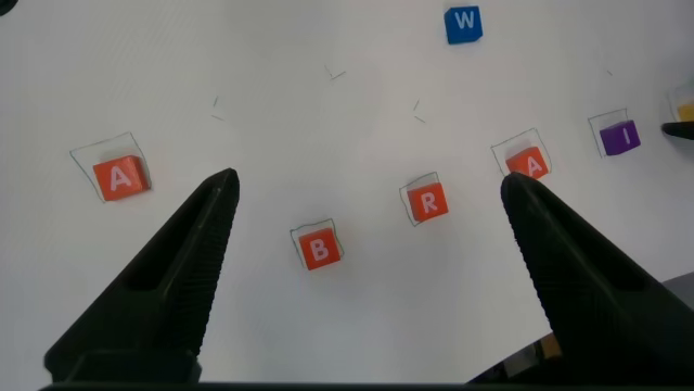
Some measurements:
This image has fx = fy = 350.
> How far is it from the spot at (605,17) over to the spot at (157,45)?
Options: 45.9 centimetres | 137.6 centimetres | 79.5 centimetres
45.9 centimetres
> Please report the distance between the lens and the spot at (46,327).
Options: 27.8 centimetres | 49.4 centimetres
27.8 centimetres
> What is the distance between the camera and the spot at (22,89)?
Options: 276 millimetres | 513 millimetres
276 millimetres
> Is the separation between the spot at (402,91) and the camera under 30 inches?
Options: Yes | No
Yes
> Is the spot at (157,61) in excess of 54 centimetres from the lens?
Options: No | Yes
No
